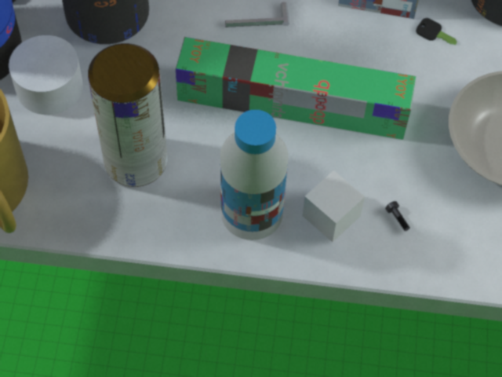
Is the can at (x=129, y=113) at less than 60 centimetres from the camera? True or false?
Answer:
False.
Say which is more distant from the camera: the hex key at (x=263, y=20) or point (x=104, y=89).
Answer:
The hex key at (x=263, y=20).
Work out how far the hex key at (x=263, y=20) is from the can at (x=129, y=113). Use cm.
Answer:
22.7 centimetres.
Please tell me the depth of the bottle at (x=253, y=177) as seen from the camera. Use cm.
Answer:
83.0 centimetres.
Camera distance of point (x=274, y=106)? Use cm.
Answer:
95.4 centimetres.
